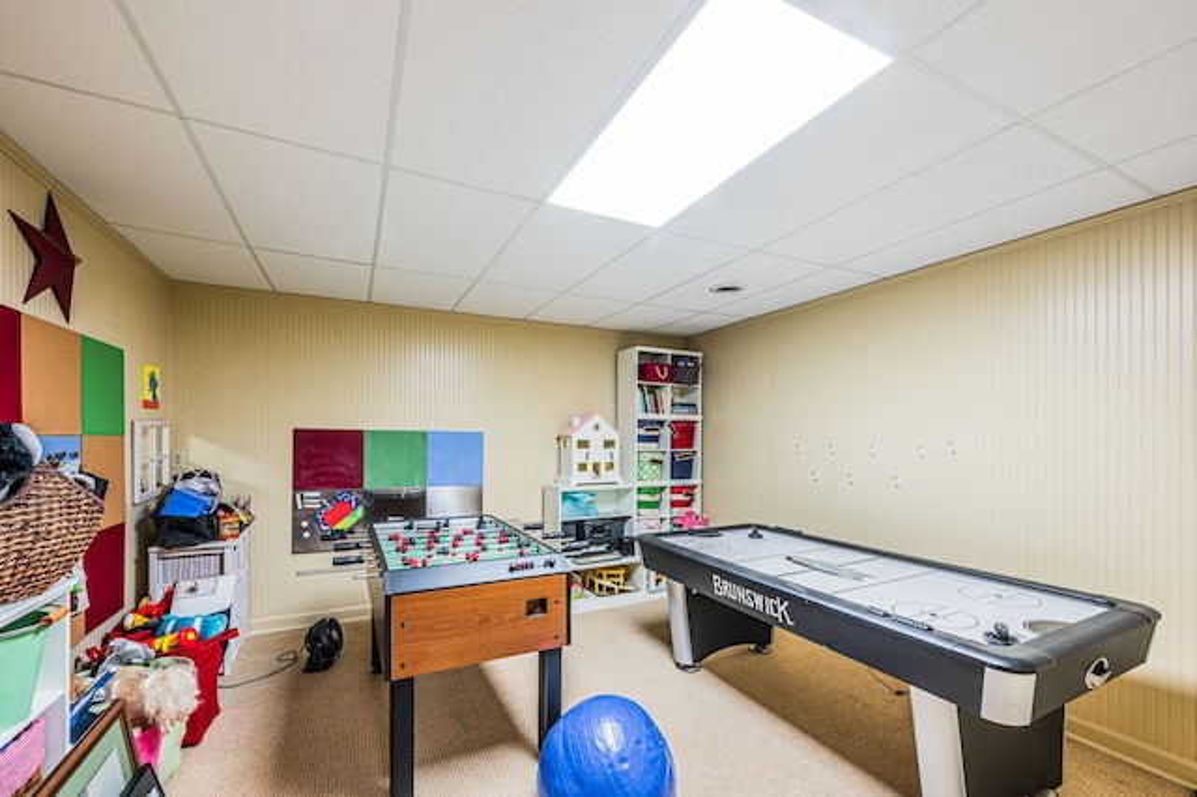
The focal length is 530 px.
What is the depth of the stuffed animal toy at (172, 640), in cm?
239.5
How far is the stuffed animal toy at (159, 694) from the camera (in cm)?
193.5
